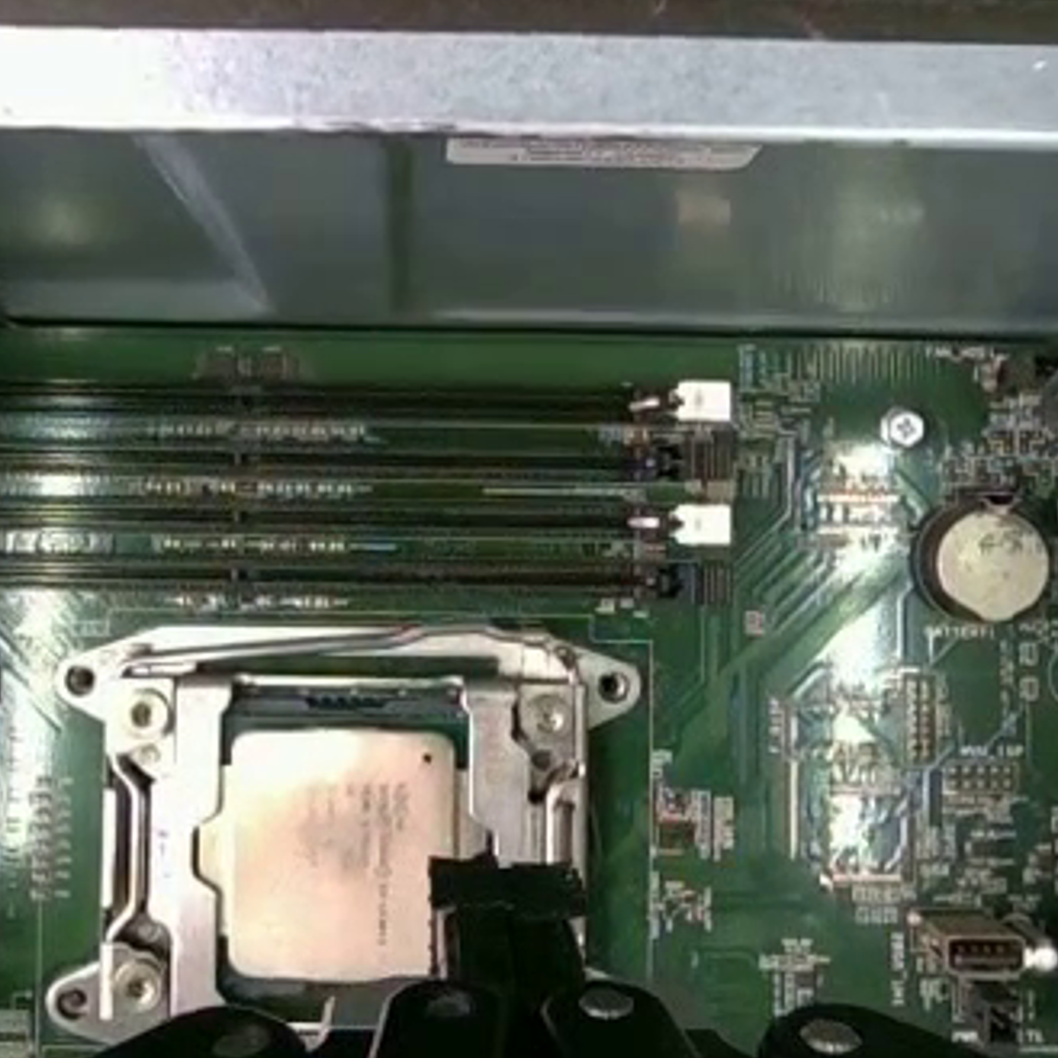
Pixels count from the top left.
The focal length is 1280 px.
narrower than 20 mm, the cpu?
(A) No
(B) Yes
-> A
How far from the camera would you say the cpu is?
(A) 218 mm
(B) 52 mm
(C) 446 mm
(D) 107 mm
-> A
